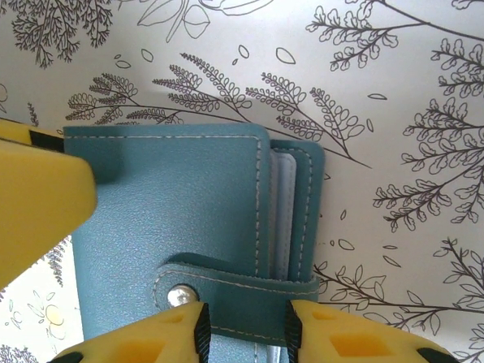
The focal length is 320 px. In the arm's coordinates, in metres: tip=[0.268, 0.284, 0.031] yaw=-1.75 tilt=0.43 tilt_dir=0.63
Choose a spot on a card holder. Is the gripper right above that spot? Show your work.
Card holder: pixel (177, 203)
Going straight down, the gripper lands at: (248, 313)
Offset right in the image ≈ -0.021 m
Offset up in the image ≈ 0.033 m
Image right, in the arm's axes = (cos(yaw), sin(yaw)) = (cos(-1.75), sin(-1.75)) = (-0.178, -0.984)
Image up, in the arm's axes = (-sin(yaw), cos(yaw)) = (0.984, -0.178)
Move = offset right × image right + offset up × image up = -0.021 × (-0.178, -0.984) + 0.033 × (0.984, -0.178) = (0.036, 0.015) m
Goal = tip + move = (0.268, 0.284) + (0.036, 0.015) = (0.304, 0.299) m
Length of the move = √(0.036² + 0.015²) = 0.039 m
Lined up (within 0.02 m)? 0.039 ≥ 0.02, so no
